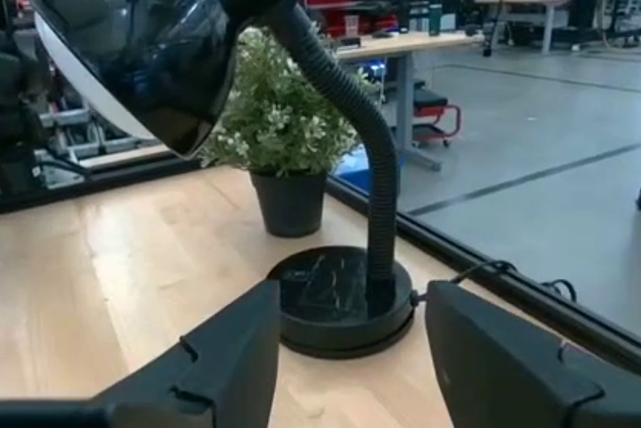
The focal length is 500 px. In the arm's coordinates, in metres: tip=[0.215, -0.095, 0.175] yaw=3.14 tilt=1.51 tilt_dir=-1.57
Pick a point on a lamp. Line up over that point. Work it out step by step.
Lamp: pixel (144, 9)
Spot straight below the gripper: below the image
Error right in the image ≈ -0.086 m
Error up in the image ≈ 0.178 m
Image right, in the arm's axes = (cos(yaw), sin(yaw)) = (cos(3.14), sin(3.14)) = (-1.000, 0.002)
Image up, in the arm's axes = (-sin(yaw), cos(yaw)) = (-0.002, -1.000)
Move = error right · image right + error up · image up = -0.086 · (-1.000, 0.002) + 0.178 · (-0.002, -1.000) = (0.086, -0.178) m
New position = tip + move = (0.215, -0.095) + (0.086, -0.178) = (0.301, -0.273) m
Length of the move = √(0.086² + (-0.178)²) = 0.198 m
Already lined up (within 0.02 m)? 0.198 ≥ 0.02, so no
